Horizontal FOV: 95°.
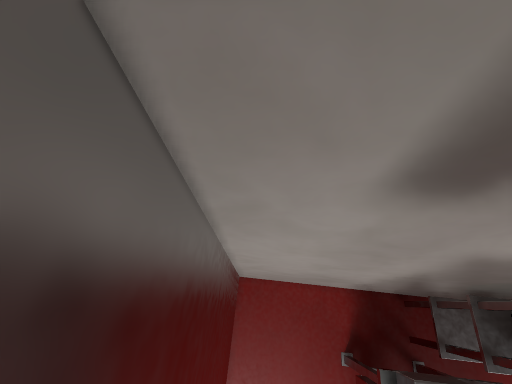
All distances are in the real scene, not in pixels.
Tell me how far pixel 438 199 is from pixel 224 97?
518mm

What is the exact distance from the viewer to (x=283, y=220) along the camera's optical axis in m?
0.770

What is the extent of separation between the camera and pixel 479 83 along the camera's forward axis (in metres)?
0.266

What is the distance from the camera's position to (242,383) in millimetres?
2384

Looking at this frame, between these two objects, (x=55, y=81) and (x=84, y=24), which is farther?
(x=84, y=24)

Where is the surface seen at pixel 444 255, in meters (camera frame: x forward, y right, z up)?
(0.962, 0.771, -0.260)

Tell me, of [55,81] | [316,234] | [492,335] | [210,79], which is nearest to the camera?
[55,81]

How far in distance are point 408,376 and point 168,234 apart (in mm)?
1973

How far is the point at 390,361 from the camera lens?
2.474 meters

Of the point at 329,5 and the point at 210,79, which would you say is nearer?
the point at 329,5

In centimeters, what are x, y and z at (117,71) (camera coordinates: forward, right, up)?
(29.0, -17.1, 14.8)

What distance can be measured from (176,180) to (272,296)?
255.7 cm

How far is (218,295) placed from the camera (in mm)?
1290

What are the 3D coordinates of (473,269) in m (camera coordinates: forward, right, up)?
(1.145, 1.058, -0.377)

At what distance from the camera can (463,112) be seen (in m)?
0.305

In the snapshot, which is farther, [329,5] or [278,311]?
[278,311]

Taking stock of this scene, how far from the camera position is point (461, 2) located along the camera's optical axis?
0.201 m

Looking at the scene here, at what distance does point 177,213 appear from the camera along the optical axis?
0.543 meters

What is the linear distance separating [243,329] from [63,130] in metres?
2.835

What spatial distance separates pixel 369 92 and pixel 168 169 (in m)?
0.370

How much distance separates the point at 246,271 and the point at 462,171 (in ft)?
6.683

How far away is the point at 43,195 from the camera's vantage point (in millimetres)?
208

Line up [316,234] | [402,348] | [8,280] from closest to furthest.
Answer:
[8,280], [316,234], [402,348]
